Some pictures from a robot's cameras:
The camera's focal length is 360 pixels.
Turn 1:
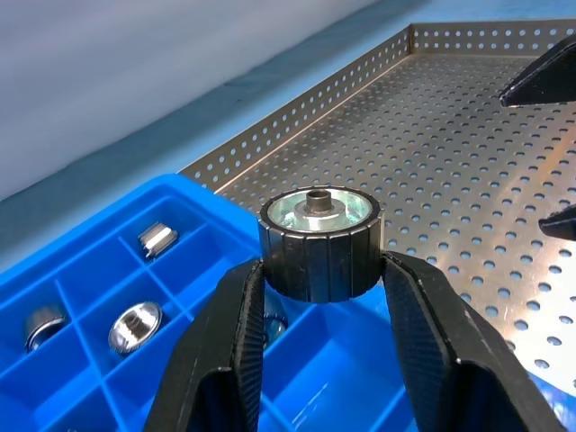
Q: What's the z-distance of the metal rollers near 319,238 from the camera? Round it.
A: 9 cm
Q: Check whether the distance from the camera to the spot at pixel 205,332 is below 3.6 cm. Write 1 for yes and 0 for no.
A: 0
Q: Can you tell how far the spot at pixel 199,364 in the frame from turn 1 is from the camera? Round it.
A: 6 cm
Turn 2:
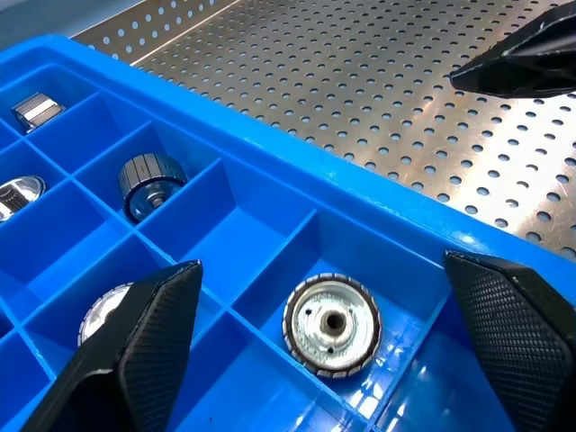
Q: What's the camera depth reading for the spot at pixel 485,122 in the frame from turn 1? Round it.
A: 35 cm
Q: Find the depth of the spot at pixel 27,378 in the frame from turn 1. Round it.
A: 20 cm
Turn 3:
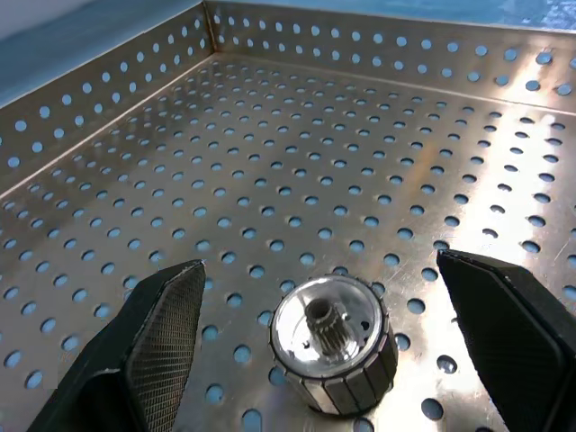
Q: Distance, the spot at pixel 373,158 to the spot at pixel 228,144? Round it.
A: 10 cm
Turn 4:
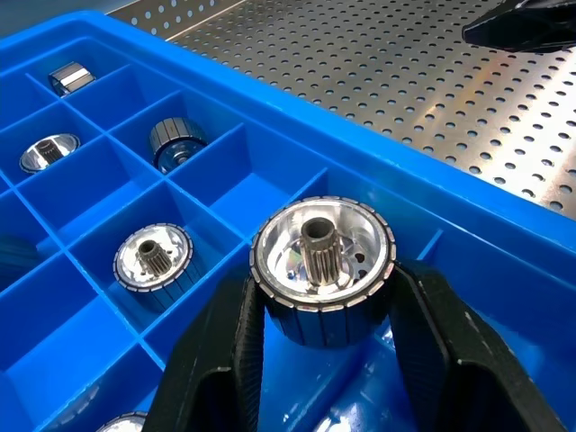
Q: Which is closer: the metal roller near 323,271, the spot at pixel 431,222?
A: the metal roller near 323,271
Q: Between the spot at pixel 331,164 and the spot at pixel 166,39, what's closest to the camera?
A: the spot at pixel 331,164
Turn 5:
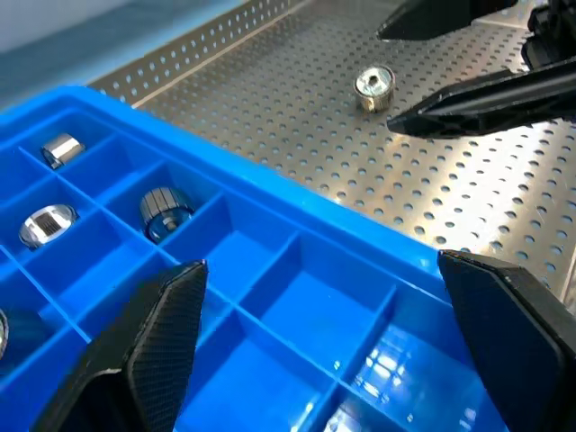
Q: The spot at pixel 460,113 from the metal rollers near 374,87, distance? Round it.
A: 21 cm
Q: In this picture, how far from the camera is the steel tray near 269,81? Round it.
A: 40 cm
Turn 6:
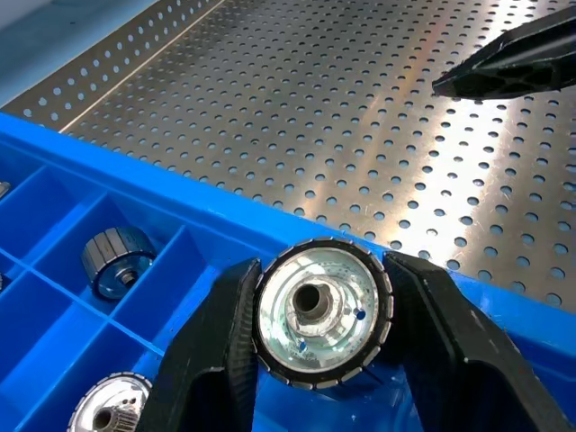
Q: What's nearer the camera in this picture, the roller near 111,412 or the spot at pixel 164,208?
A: the roller near 111,412
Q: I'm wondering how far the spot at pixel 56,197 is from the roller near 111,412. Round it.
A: 14 cm
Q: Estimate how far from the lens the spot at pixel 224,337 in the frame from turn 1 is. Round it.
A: 7 cm
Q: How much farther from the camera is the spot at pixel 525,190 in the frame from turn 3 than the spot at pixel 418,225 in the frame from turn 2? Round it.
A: 7 cm
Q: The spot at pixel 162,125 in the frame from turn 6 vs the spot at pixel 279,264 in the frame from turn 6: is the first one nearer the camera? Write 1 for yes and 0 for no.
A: 0
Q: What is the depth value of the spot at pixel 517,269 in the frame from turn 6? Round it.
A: 19 cm
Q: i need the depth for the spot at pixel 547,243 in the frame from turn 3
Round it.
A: 16 cm
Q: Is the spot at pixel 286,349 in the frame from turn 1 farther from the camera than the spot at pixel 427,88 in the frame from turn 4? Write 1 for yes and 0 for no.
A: 0
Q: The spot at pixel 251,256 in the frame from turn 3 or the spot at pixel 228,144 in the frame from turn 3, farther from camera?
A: the spot at pixel 228,144 in the frame from turn 3
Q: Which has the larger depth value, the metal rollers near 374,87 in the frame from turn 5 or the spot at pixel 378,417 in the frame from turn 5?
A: the metal rollers near 374,87 in the frame from turn 5
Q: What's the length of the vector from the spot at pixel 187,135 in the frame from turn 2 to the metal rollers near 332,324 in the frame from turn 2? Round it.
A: 11 cm
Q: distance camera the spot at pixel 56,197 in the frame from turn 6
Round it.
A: 21 cm
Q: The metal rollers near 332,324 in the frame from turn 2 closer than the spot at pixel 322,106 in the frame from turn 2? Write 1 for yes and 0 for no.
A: 1
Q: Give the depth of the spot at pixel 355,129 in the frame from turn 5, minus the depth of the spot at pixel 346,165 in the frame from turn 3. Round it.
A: 12 cm
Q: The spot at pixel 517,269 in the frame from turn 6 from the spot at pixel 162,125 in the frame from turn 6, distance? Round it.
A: 28 cm
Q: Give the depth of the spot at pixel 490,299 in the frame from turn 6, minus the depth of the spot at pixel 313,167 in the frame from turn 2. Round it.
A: -4 cm
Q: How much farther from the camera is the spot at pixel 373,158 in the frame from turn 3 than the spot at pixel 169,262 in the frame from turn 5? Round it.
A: 3 cm
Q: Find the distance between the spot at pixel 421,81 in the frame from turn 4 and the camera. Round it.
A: 29 cm
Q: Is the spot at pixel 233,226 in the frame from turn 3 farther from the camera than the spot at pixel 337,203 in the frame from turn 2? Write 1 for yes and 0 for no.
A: 1
